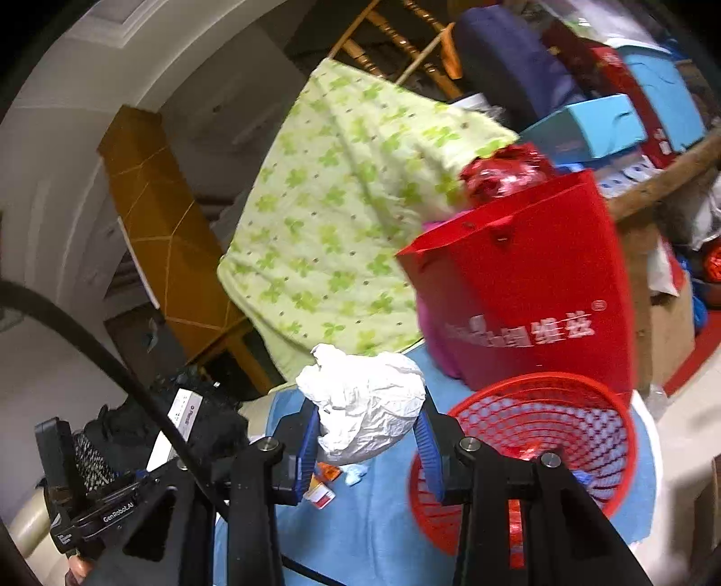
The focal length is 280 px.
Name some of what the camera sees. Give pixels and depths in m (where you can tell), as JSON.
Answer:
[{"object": "red mesh plastic basket", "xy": [541, 433]}, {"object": "crumpled white paper wad", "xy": [365, 406], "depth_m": 0.102}, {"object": "red paper gift bag", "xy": [532, 289], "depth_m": 0.264}]

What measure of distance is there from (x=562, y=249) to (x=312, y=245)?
44.87 inches

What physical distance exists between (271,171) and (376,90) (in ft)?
2.157

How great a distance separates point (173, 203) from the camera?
1.221 m

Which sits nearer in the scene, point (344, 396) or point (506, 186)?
point (344, 396)

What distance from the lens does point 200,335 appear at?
4.190 feet

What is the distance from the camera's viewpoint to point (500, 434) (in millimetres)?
317

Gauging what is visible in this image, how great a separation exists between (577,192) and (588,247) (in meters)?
0.056

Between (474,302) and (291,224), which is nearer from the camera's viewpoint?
(474,302)

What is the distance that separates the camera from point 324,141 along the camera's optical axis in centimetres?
109.8

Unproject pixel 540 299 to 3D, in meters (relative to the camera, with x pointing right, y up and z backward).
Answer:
(0.196, 0.020, -0.265)

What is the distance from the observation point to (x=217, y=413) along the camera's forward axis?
99.2 cm

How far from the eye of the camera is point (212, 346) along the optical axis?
1.269 metres

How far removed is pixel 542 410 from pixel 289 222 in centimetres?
125.7

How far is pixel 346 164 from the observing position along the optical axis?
3.620 feet

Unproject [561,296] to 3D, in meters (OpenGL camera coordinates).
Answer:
(0.214, 0.022, -0.246)

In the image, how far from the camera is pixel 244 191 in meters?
3.691

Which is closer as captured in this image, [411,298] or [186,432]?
[186,432]
